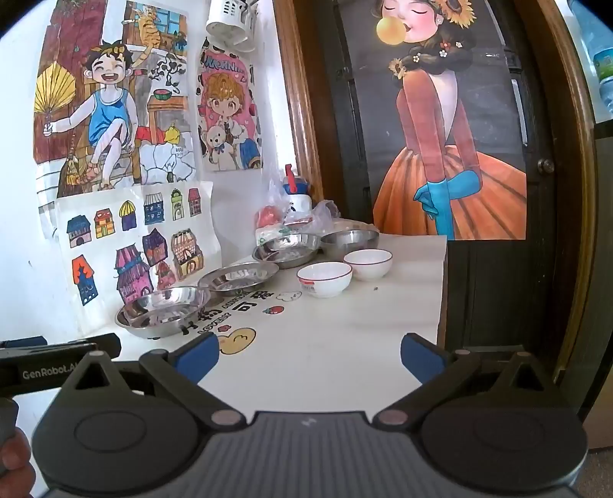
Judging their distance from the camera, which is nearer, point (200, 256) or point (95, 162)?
point (95, 162)

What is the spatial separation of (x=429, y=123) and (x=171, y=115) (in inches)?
32.45

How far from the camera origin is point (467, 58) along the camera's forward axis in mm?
697

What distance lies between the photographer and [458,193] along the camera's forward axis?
893mm

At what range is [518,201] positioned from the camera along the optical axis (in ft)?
2.632

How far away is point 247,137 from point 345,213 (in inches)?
18.70

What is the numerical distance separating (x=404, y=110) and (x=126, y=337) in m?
1.048

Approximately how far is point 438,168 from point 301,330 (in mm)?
839

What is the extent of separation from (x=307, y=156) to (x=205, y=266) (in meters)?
0.472

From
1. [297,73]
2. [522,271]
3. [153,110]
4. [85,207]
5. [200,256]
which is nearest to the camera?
[85,207]

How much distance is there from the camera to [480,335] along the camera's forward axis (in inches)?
40.41

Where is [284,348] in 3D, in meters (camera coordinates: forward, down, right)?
(0.315, 0.093, -0.029)

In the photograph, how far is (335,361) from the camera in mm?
278

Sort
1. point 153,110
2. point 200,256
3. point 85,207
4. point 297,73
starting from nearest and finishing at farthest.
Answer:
point 85,207 → point 153,110 → point 200,256 → point 297,73

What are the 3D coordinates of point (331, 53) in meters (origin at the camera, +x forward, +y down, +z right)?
(0.893, -0.843, 0.087)

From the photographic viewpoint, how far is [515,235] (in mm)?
846

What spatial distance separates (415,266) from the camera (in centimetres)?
50.9

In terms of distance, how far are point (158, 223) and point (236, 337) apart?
1.052 ft

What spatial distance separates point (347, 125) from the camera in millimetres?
978

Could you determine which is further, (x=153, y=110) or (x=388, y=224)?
(x=388, y=224)

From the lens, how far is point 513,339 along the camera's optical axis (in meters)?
0.962

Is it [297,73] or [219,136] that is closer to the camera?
[219,136]

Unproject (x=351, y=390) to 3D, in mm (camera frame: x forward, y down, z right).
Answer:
(233, 109, 37)
